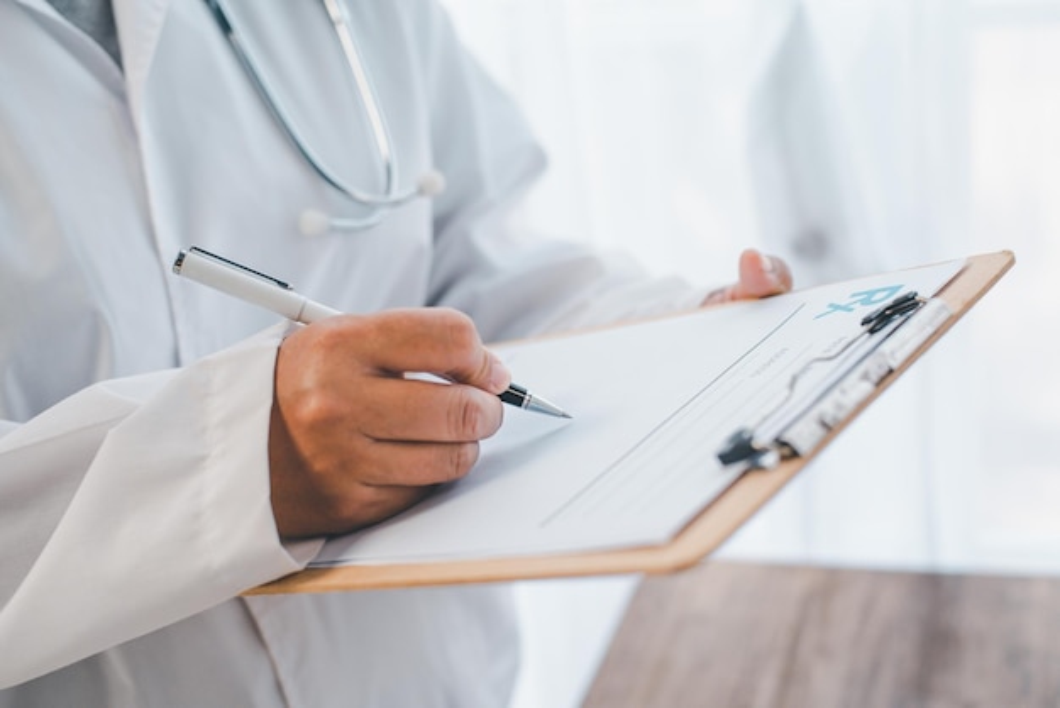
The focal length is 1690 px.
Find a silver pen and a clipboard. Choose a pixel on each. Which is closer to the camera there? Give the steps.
Silver pen: pixel (298, 307), depth ≈ 59.9 cm
Clipboard: pixel (671, 549), depth ≈ 47.6 cm
Compare the depths: 47.6 < 59.9
Answer: clipboard
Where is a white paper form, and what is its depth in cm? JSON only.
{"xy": [629, 429], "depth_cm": 57.8}
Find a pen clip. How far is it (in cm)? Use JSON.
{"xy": [226, 265], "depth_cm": 58.5}
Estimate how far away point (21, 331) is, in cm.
62.8
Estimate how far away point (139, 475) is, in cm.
55.7
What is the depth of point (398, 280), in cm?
76.9
